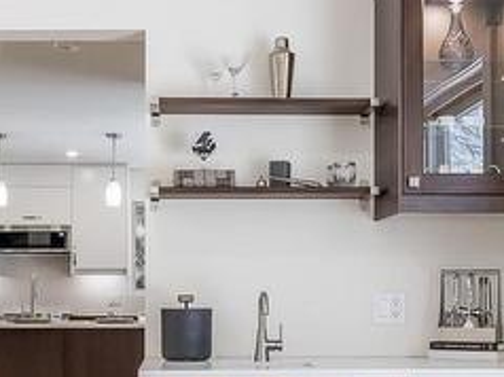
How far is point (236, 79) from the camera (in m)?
3.497
